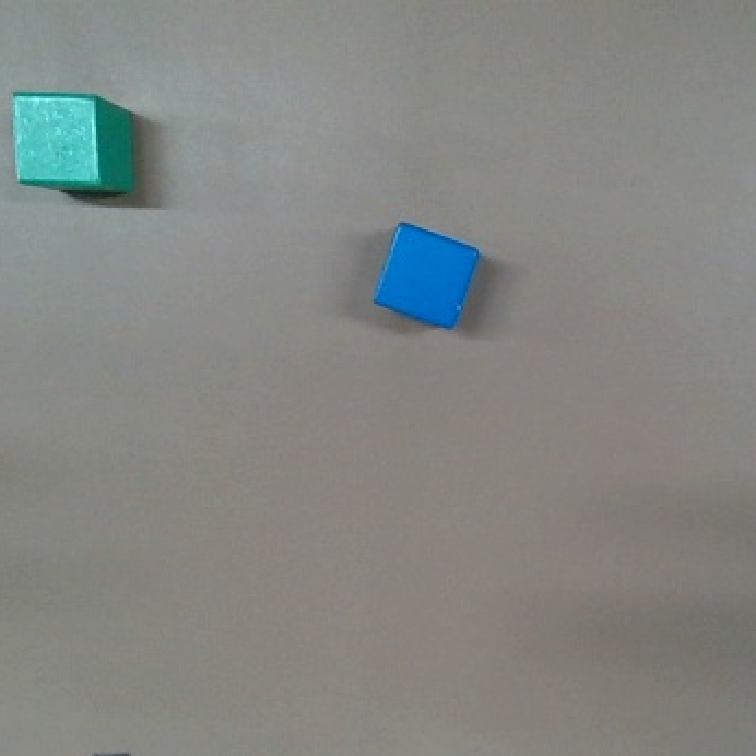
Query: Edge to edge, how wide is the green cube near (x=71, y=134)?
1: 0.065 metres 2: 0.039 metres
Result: 1
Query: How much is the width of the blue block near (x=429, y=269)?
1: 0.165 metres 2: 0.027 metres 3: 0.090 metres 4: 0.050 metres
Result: 4
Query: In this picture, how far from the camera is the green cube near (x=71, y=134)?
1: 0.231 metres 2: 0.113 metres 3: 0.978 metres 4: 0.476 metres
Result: 4
